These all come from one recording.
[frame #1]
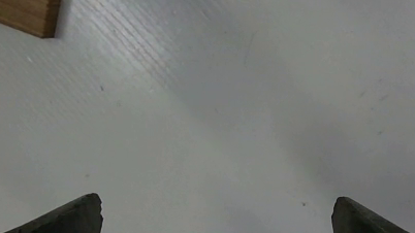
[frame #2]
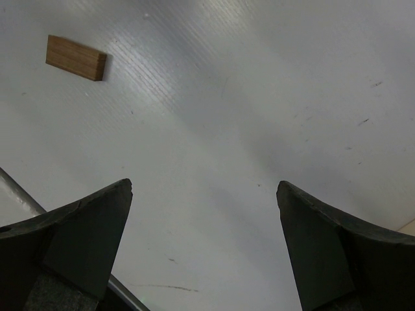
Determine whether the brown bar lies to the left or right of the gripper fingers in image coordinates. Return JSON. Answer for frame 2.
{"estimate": "left"}
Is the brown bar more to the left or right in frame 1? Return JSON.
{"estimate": "left"}
